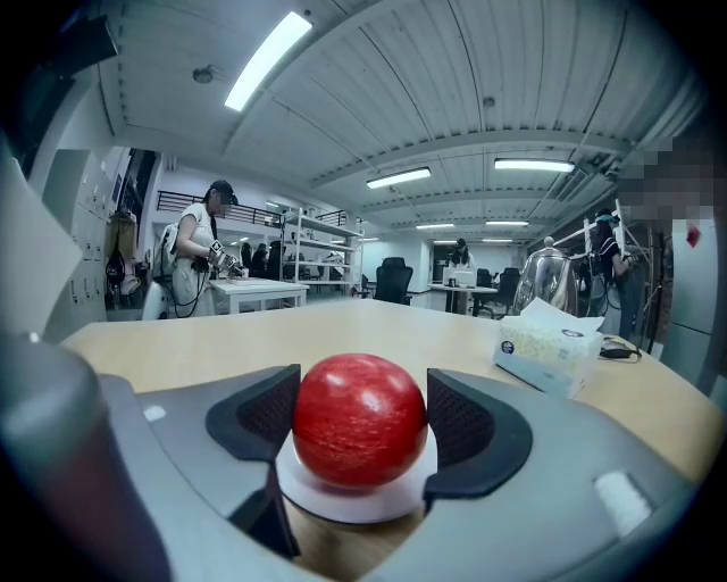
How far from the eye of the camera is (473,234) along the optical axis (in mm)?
4562

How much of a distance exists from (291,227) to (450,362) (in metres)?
3.81

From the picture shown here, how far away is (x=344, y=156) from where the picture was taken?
250.1 centimetres

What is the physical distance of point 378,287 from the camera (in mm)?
2295

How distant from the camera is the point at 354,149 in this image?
2.31 metres

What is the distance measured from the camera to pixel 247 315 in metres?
0.42

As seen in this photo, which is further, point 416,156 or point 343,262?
point 343,262

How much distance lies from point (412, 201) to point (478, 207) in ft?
5.84

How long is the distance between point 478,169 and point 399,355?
364.1 cm

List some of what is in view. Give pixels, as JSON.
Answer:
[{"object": "apple", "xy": [360, 418]}, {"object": "plate", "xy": [341, 496]}]

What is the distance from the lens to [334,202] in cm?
411.2

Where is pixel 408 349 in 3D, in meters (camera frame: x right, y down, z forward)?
(0.077, 0.111, 0.291)

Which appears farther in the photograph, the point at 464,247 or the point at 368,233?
the point at 368,233

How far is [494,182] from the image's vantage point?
2.63 metres

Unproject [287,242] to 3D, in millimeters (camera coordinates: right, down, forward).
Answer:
(-1500, -865, 3112)

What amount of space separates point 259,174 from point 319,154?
4.204ft

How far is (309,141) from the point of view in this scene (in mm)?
2088

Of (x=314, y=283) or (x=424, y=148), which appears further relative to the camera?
(x=314, y=283)
